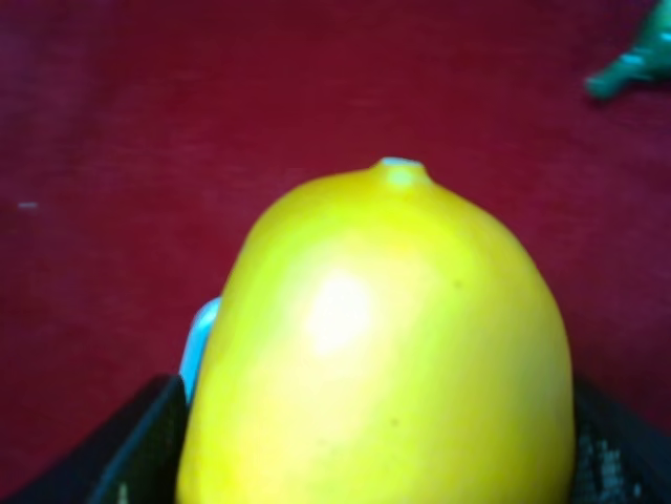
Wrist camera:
what is distance between point column 627, row 163 and point column 29, row 303
(in mm) Reply in plain English.
Straight-line distance, point column 627, row 163 to point column 29, row 303: 230 mm.
Tell me how far it is between point column 43, row 129 and point column 236, row 138. (in mm) Answer in a sentence.
From point column 43, row 129 to point column 236, row 138 it is 67 mm.
Depth of point column 29, row 303 from the viewer? (in mm) Answer in a sentence.
In camera coordinates, point column 29, row 303 has a depth of 238 mm.
Give the depth of point column 630, row 206 relative to the camera. (in mm) Answer in a sentence.
The range from the camera to point column 630, row 206 is 245 mm.
distance camera point column 173, row 85
(in mm) Answer in a sentence.
The picture puts point column 173, row 85 at a depth of 223 mm.
Camera distance of point column 627, row 163? (in mm) Answer in a sentence.
From the viewpoint of this photo, point column 627, row 163 is 241 mm away.
Tell me how far into the scene point column 236, row 138 sits, measured from the camera. (in mm) Answer in a sentence.
From where the picture was taken, point column 236, row 138 is about 229 mm away.
How far off is point column 611, row 96 from whoever took this picture? (in mm) Answer in a sentence.
The picture puts point column 611, row 96 at a depth of 234 mm.
